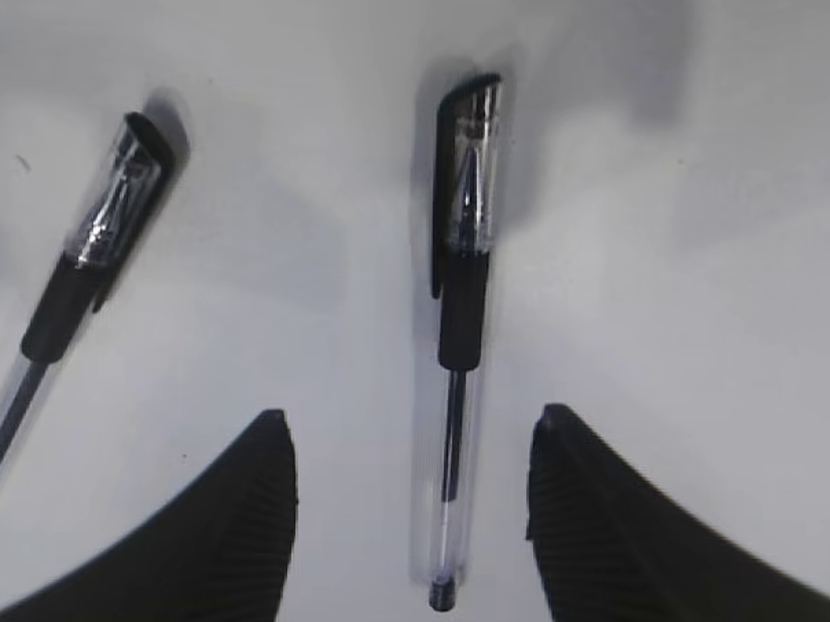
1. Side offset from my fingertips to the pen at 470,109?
Roughly 1.4 cm right.
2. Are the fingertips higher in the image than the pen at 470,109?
No.
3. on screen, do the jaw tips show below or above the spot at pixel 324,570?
In the camera image, the jaw tips are above the spot at pixel 324,570.
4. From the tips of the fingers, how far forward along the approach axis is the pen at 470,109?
4.0 cm in the pointing direction.
